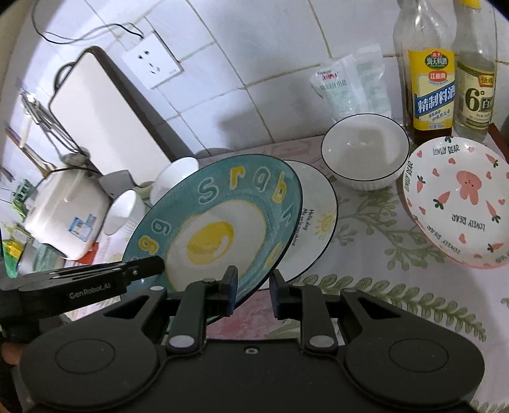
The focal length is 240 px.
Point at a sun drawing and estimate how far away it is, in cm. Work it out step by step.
Position in the image: (325, 226)
Edge pixels: (319, 238), (330, 211)
Size in the image = sqrt((330 - 319)^2 + (238 - 211)^2) = 29 px
True size: about 3.5 cm
Depth = focal length * true size / size in the image = 240 * 3.5 / 29 = 29.0 cm
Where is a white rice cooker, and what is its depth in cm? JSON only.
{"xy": [67, 213], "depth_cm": 49.0}
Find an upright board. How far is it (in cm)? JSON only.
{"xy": [105, 108], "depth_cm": 38.0}
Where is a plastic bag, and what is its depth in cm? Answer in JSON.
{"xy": [350, 86], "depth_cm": 27.7}
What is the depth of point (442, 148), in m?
0.24
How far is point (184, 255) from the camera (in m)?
0.21
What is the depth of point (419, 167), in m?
0.26
